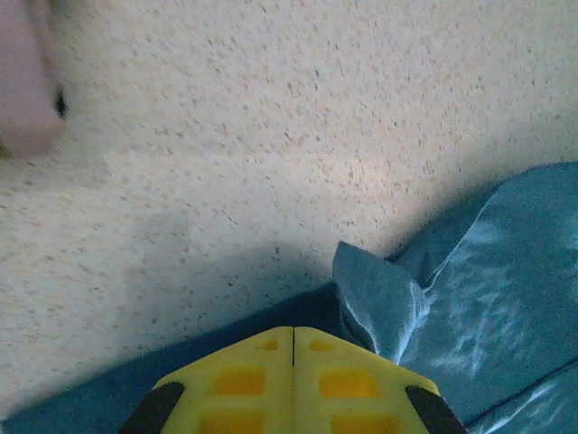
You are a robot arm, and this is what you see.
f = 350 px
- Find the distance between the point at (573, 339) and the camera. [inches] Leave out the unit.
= 13.8
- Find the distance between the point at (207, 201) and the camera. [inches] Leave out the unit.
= 9.5
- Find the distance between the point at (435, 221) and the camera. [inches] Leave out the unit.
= 12.0
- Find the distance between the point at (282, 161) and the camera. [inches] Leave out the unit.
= 10.3
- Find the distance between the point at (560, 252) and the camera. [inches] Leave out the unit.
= 13.9
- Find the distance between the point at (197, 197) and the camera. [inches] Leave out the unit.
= 9.5
